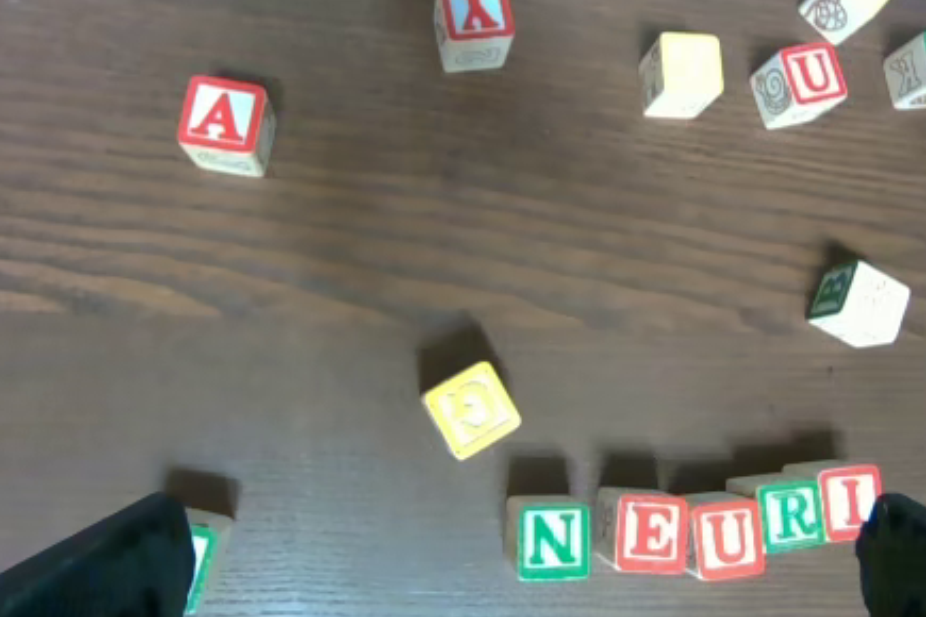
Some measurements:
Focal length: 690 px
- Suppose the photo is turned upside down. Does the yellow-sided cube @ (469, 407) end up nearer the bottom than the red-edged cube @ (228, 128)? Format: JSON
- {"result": "no"}
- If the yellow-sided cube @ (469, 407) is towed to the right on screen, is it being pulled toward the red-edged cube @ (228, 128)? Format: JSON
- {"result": "no"}
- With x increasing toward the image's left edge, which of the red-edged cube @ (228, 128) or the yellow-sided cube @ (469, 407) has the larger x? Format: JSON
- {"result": "the red-edged cube"}
